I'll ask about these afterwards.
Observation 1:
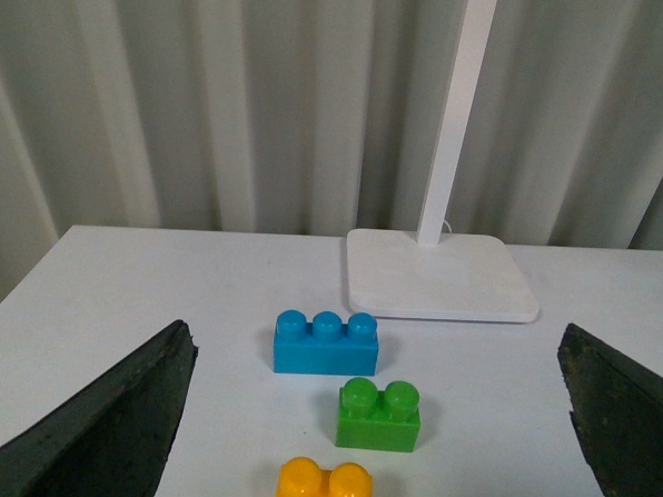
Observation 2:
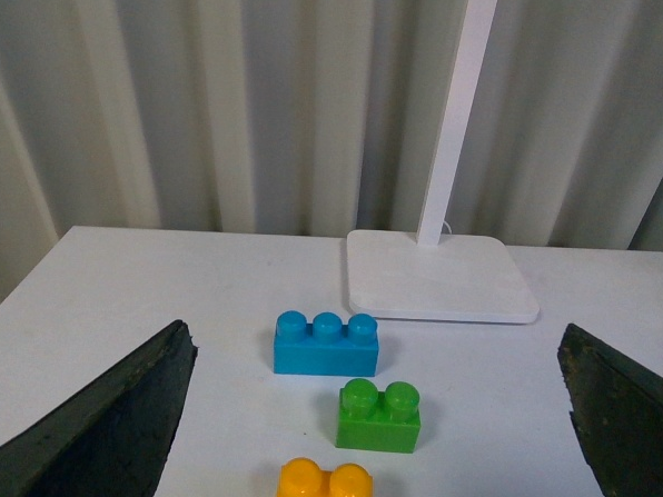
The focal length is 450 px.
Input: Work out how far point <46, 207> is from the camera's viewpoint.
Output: 26.6 inches.
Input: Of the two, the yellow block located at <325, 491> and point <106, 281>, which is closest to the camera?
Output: The yellow block located at <325, 491>.
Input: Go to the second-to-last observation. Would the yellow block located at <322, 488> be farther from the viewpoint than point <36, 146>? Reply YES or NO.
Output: NO.
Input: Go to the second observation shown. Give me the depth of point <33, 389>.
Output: 15.7 inches.
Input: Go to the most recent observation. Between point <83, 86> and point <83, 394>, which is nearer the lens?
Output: Point <83, 394>.
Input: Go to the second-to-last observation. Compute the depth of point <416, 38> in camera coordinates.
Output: 22.7 inches.
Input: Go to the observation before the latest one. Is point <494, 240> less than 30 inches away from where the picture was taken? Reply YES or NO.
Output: YES.
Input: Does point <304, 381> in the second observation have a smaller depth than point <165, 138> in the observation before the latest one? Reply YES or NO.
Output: YES.
